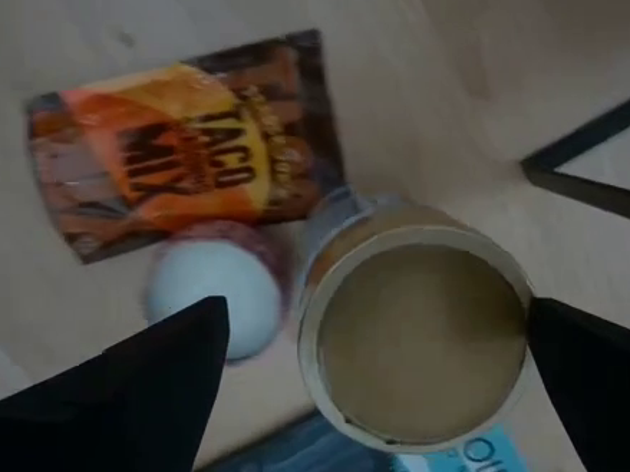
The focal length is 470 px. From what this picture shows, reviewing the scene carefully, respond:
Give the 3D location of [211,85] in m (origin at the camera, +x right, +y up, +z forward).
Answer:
(-0.043, 0.063, 0.197)

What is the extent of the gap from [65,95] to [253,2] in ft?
0.29

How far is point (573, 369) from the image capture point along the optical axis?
0.09 meters

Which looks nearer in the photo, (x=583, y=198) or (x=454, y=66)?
(x=583, y=198)

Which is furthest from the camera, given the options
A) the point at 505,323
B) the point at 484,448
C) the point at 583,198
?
the point at 484,448

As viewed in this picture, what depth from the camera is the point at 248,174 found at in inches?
8.07

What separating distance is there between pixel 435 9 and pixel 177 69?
110 mm

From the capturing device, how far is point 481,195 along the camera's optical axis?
0.21 m

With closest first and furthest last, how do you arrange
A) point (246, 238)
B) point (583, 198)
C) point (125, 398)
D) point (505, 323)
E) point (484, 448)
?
point (125, 398) < point (505, 323) < point (583, 198) < point (246, 238) < point (484, 448)

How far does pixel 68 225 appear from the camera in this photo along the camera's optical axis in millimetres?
201

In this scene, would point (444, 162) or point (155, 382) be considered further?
point (444, 162)

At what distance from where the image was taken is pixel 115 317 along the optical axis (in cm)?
23.5

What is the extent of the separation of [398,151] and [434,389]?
119mm

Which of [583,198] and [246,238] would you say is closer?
[583,198]

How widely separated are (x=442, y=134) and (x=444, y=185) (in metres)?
0.02

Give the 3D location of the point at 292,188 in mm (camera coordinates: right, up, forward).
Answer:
(-10, 21, 209)

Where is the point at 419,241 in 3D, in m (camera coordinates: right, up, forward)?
(0.024, -0.001, 0.104)

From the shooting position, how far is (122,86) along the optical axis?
0.642 feet

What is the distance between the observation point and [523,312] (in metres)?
0.11

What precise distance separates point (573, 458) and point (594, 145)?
168 millimetres

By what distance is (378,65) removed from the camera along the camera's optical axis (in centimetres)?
19.6

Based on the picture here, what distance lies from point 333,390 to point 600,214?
0.542 feet

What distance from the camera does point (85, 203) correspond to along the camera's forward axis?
7.83 inches
